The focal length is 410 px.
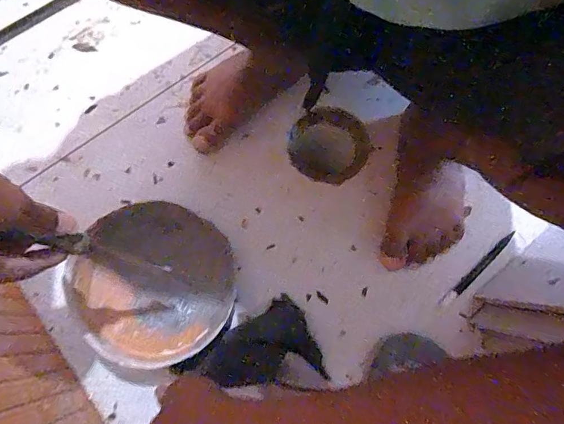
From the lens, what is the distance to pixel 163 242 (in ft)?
1.78

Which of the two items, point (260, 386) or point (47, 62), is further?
point (47, 62)

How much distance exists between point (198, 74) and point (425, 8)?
0.42 m

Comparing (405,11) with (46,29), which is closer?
(405,11)

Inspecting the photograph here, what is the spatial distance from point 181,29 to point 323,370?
538 mm

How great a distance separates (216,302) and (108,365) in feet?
0.49

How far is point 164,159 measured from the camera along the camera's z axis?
581 millimetres

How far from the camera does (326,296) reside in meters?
0.54

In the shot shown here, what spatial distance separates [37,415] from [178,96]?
16.93 inches

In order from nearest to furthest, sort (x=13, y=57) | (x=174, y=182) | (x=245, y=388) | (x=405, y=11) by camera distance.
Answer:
(x=405, y=11) < (x=245, y=388) < (x=174, y=182) < (x=13, y=57)

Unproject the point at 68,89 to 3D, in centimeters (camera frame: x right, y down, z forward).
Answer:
(-31.8, -18.3, 61.6)

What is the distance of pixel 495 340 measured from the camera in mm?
493

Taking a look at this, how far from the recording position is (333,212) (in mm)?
567

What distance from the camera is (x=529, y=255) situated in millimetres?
530

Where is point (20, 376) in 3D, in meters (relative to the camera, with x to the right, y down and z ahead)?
(-0.259, 0.162, 0.406)

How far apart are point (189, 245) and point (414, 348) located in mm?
316

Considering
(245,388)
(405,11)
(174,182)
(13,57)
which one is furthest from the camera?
(13,57)

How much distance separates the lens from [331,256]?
55.2 centimetres

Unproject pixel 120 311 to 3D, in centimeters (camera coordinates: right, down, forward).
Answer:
(-19.9, 12.1, 50.4)

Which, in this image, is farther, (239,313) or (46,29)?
(46,29)

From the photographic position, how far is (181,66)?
62.3cm

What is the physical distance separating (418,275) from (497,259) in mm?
113

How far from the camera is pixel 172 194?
1.855 feet
